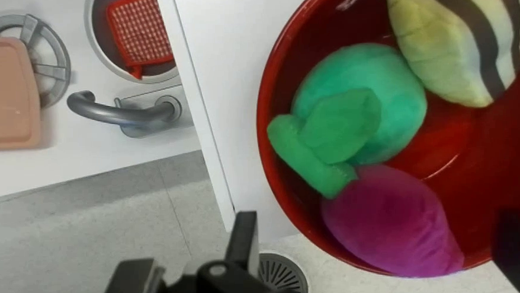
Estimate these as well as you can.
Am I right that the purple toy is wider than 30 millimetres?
Yes.

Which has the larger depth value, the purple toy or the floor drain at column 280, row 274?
floor drain

